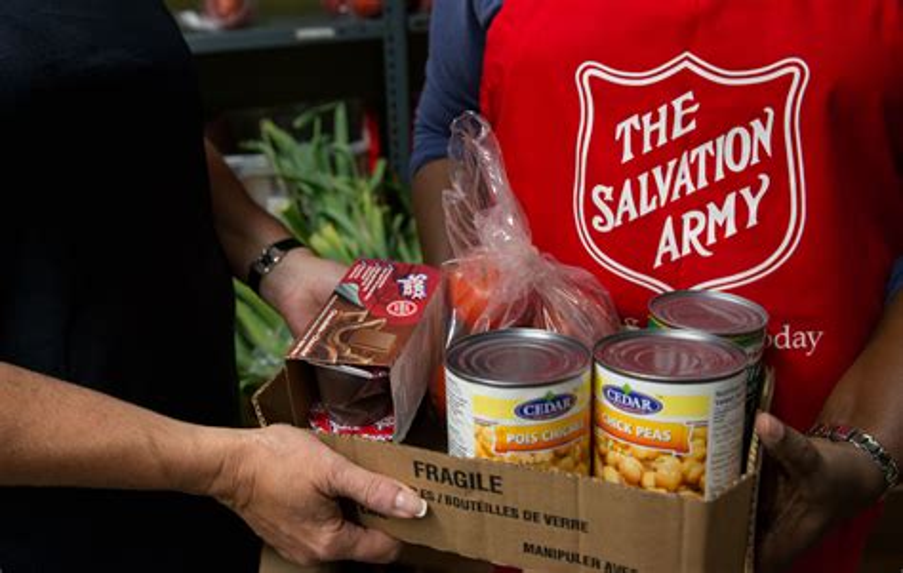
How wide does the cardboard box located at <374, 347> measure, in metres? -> 0.074 m.
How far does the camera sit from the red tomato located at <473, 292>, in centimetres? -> 90.9 cm.
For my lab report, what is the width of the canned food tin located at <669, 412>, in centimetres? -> 7.6 cm.
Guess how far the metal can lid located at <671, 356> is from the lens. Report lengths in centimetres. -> 80.4 cm.
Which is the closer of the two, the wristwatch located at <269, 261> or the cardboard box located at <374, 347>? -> The cardboard box.
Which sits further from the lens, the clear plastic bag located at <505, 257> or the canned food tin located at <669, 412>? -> The clear plastic bag.
